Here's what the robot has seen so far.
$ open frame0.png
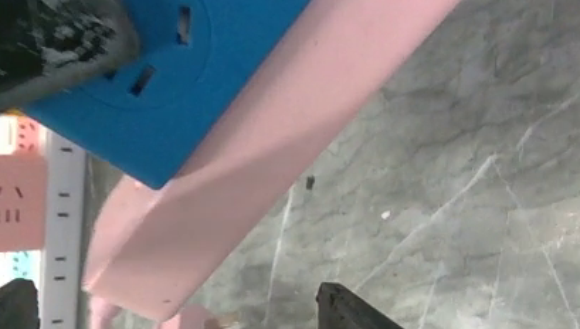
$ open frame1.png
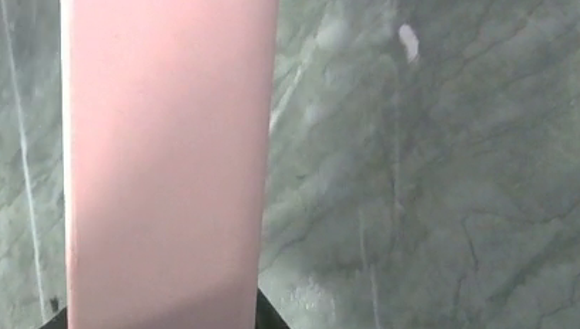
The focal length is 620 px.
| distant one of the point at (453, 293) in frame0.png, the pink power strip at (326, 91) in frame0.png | The point at (453, 293) in frame0.png |
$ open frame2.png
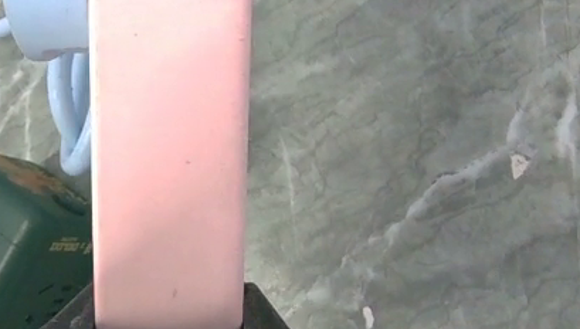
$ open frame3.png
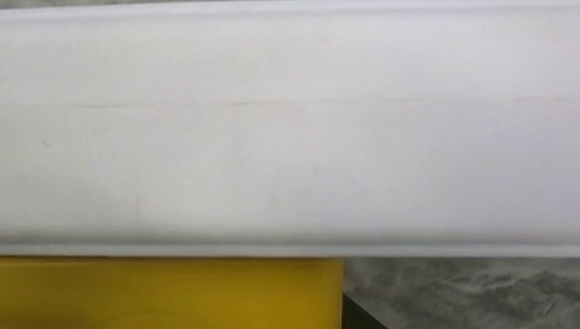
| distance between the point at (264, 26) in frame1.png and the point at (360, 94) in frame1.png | 3 in |
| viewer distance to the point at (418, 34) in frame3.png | 3 in |
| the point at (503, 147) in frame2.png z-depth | 9 in |
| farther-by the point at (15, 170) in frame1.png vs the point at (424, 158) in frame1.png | 4 in |
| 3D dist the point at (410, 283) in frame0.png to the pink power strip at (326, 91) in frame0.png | 5 in |
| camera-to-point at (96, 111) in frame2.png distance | 4 in |
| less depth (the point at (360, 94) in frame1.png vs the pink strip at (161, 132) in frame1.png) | The pink strip at (161, 132) in frame1.png |
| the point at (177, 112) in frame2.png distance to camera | 4 in |
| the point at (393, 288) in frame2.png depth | 9 in |
